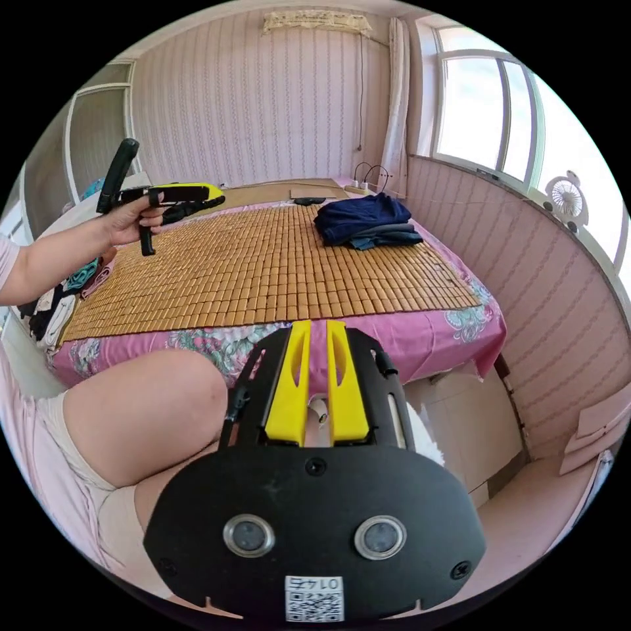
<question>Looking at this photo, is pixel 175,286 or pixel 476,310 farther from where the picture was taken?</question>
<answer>pixel 175,286</answer>
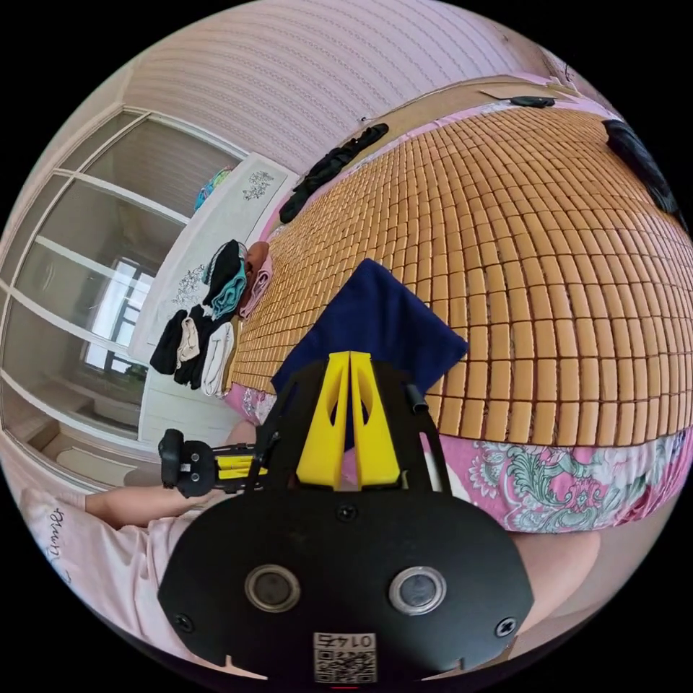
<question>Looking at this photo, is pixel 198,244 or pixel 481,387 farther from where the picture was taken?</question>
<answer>pixel 198,244</answer>
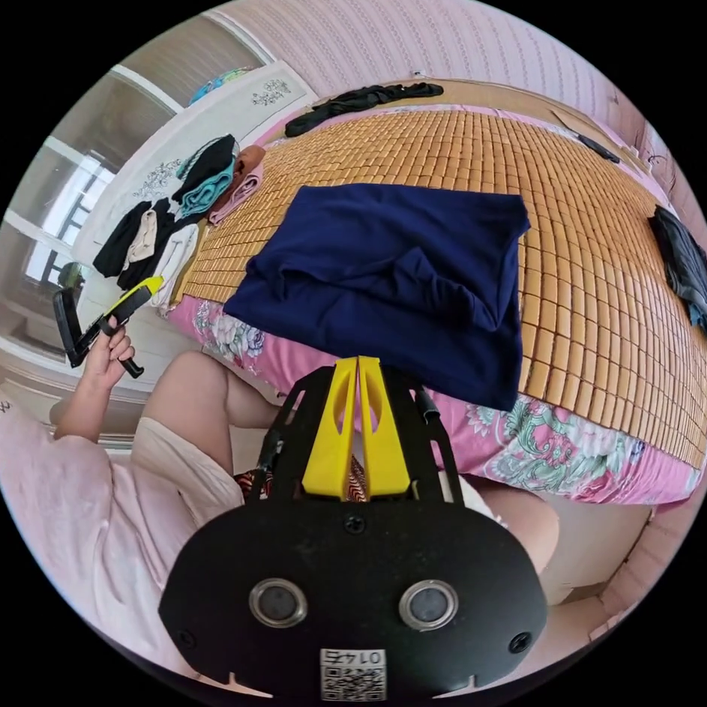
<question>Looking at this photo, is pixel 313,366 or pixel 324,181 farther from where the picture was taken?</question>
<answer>pixel 324,181</answer>
